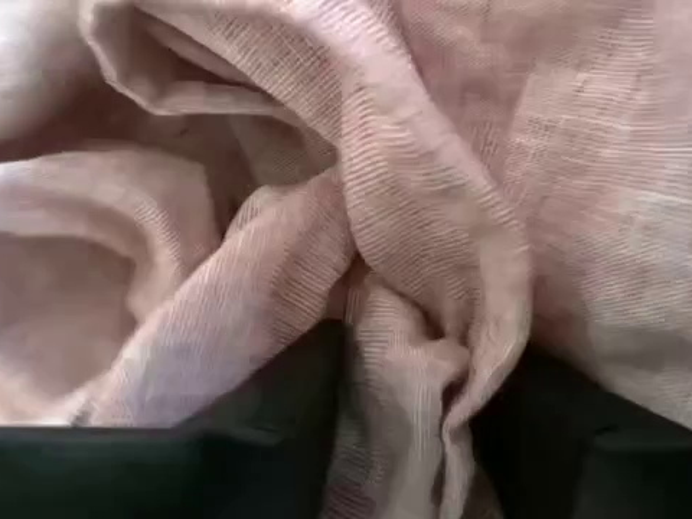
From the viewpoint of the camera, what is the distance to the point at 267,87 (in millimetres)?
85

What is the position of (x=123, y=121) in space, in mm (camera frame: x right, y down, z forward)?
(-54, -33, 112)

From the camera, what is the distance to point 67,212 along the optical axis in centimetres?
10.2

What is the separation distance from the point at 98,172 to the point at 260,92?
3.9cm

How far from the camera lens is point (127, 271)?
114 mm

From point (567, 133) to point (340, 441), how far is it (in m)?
0.069

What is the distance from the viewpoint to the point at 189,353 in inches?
3.16

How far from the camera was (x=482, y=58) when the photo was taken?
0.285ft

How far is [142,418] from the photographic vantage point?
7.6 centimetres

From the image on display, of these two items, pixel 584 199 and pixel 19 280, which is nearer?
pixel 584 199

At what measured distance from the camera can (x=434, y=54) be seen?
88 millimetres

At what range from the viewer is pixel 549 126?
3.26 inches

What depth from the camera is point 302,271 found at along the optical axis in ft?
0.294

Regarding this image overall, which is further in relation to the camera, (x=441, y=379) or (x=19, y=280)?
(x=19, y=280)

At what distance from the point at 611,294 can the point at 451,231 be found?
1.07 inches

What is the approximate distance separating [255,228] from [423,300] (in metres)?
0.034

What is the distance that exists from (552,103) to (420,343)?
49 mm

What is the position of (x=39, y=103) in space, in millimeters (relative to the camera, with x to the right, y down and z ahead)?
(-69, -35, 104)

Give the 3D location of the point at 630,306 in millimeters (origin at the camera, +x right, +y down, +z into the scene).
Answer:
(44, 7, 72)

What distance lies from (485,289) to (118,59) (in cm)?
8.1
